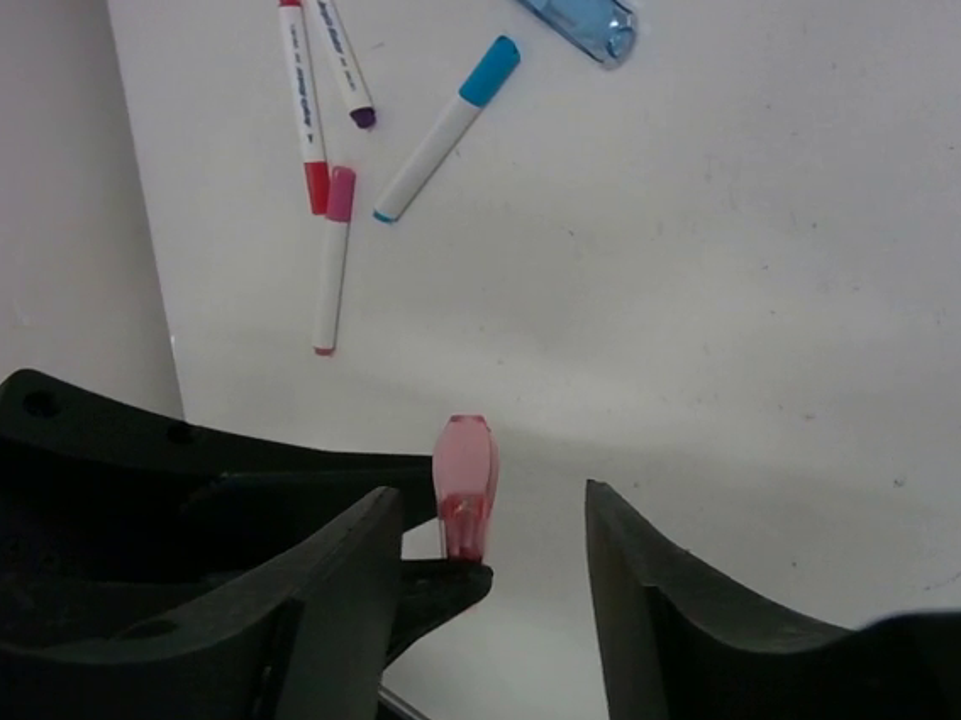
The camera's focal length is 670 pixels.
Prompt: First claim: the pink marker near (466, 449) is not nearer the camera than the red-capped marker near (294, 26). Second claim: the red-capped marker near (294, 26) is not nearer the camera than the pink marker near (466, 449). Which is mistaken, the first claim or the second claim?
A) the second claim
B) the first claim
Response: B)

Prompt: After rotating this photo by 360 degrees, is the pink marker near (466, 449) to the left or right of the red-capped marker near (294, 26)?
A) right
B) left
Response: A)

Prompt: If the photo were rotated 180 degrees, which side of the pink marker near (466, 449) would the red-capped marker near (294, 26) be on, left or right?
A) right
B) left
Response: A)

